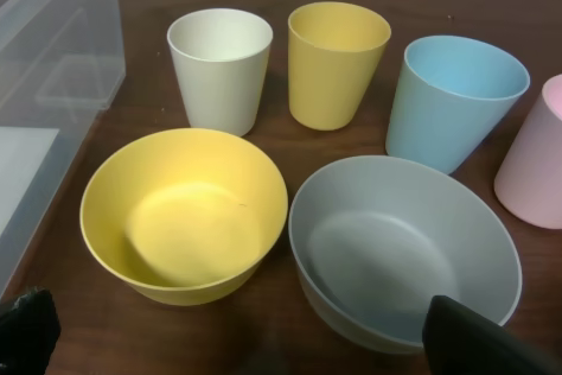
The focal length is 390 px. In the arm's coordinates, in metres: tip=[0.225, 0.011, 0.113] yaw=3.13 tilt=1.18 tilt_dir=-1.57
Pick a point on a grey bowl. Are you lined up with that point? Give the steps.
Grey bowl: at (402, 248)
Where the gripper would land, going straight down: below the picture
Gap right in the picture ≈ 0.108 m
Gap up in the picture ≈ 0.104 m
Picture right, in the arm's axes = (cos(yaw), sin(yaw)) = (cos(3.13), sin(3.13)) = (-1.000, 0.012)
Picture up, in the arm's axes = (-sin(yaw), cos(yaw)) = (-0.012, -1.000)
Move = gap right × picture right + gap up × picture up = 0.108 × (-1.000, 0.012) + 0.104 × (-0.012, -1.000) = (-0.109, -0.103) m
Target = tip + move = (0.225, 0.011) + (-0.109, -0.103) = (0.116, -0.092) m
Length of the move = √((-0.109)² + (-0.103)²) = 0.150 m
Lined up (within 0.02 m)? 0.150 ≥ 0.02, so no
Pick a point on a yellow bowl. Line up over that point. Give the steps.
Yellow bowl: at (180, 213)
Where the gripper would land, going straight down: below the picture
Gap right in the picture ≈ -0.043 m
Gap up in the picture ≈ 0.133 m
Picture right, in the arm's axes = (cos(yaw), sin(yaw)) = (cos(3.13), sin(3.13)) = (-1.000, 0.012)
Picture up, in the arm's axes = (-sin(yaw), cos(yaw)) = (-0.012, -1.000)
Move = gap right × picture right + gap up × picture up = -0.043 × (-1.000, 0.012) + 0.133 × (-0.012, -1.000) = (0.041, -0.134) m
Target = tip + move = (0.225, 0.011) + (0.041, -0.134) = (0.266, -0.123) m
Length of the move = √(0.041² + (-0.134)²) = 0.140 m
Lined up already (within 0.02 m)? 0.140 ≥ 0.02, so no
